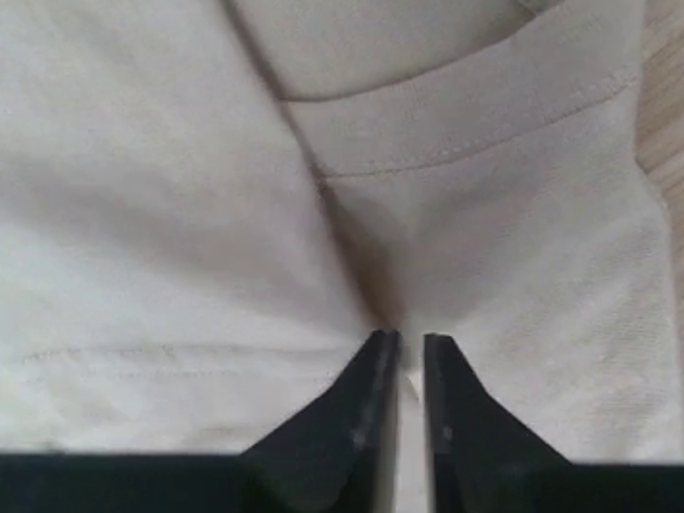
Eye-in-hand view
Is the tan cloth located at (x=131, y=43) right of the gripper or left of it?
left
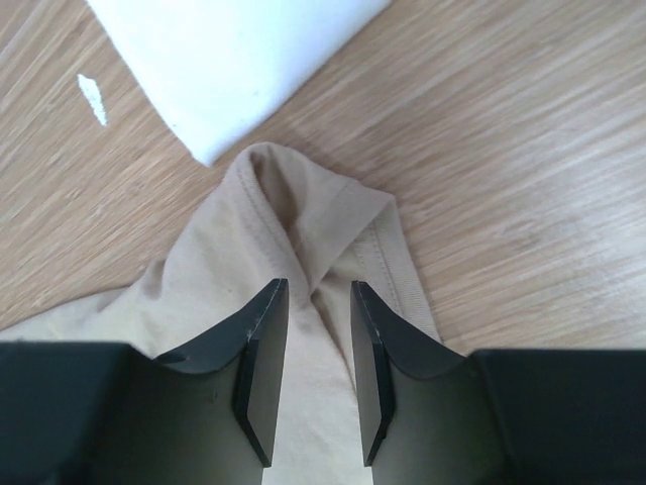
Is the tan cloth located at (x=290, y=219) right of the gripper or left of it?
left
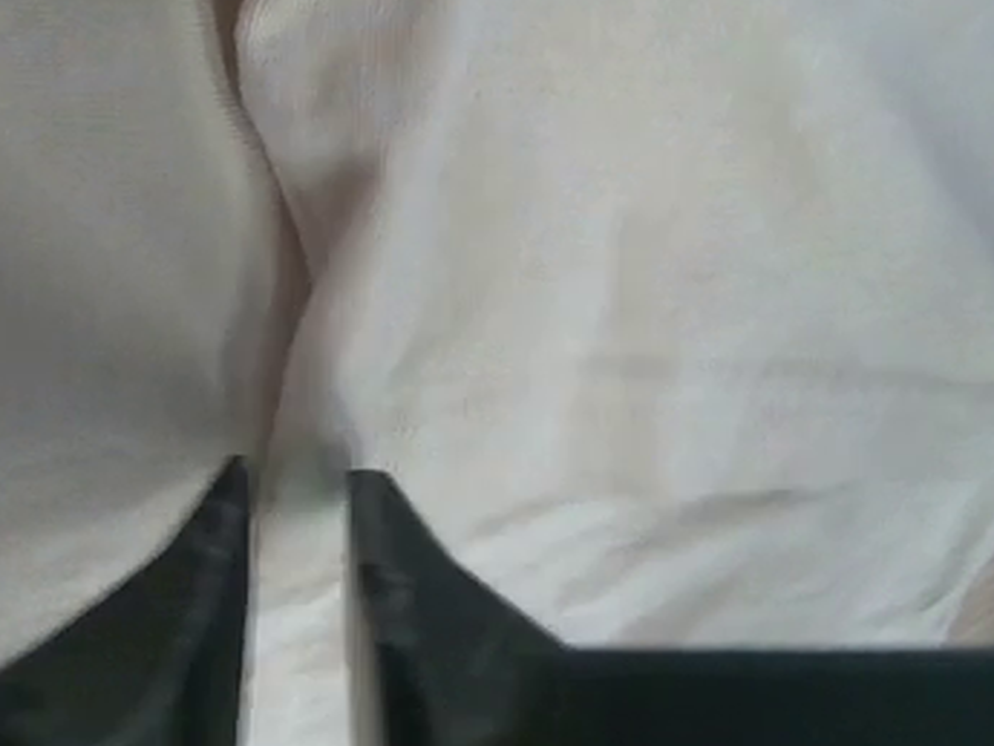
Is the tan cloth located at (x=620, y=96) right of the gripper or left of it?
right
